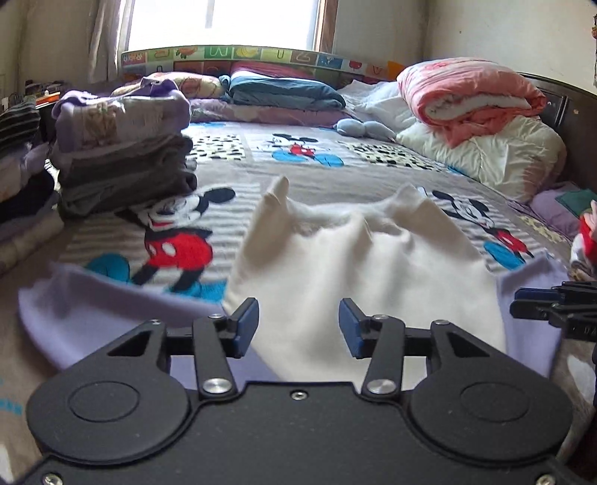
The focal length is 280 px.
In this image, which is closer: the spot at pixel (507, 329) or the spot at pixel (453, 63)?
The spot at pixel (507, 329).
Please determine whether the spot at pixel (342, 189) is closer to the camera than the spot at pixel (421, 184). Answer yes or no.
Yes.
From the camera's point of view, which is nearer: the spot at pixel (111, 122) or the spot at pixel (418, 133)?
The spot at pixel (111, 122).
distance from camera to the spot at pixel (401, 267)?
Around 32.2cm.
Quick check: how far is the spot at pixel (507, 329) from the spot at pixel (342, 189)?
Around 38.2cm.
